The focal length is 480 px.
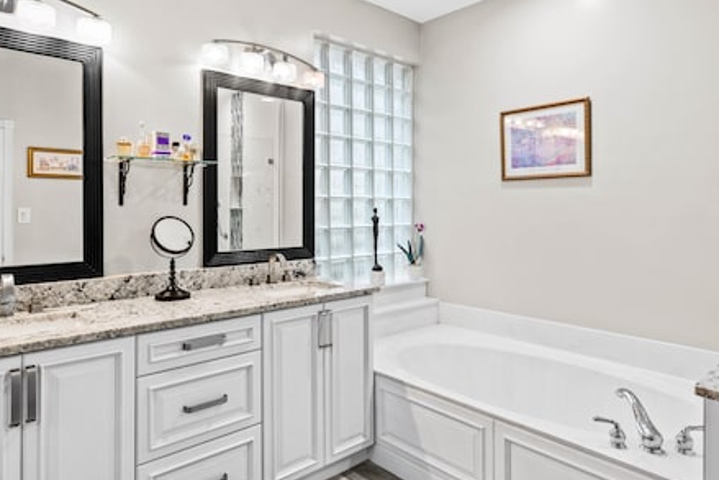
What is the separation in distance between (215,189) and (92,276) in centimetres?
72

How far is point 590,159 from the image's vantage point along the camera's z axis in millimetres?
2738

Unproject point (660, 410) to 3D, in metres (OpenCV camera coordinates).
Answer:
(1.41, 0.80, 2.31)

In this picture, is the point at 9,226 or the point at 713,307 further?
the point at 713,307

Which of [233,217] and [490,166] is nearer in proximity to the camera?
[233,217]

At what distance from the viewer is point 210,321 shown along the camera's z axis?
1.89 m

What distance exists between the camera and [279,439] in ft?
7.04

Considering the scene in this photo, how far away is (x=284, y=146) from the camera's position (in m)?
2.80

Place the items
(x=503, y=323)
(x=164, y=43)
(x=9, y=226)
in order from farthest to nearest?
1. (x=503, y=323)
2. (x=164, y=43)
3. (x=9, y=226)

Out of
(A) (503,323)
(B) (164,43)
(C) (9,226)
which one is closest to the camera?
(C) (9,226)

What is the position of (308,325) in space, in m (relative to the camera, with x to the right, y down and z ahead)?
(-0.24, 0.39, 2.24)

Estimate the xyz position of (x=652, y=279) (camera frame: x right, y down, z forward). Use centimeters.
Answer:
(152, 20, 255)

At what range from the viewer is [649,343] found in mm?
2567

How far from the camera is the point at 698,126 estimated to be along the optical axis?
2368mm

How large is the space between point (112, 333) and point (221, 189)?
108cm

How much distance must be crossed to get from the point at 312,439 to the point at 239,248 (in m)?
1.05

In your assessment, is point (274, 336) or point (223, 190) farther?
point (223, 190)

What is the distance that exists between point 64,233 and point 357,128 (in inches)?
78.9

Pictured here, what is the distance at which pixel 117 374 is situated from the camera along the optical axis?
5.41ft

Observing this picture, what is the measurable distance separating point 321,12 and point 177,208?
155 cm

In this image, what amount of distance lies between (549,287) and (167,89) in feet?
7.91

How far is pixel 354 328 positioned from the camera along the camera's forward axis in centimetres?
245

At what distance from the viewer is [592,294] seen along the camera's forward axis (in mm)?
2773
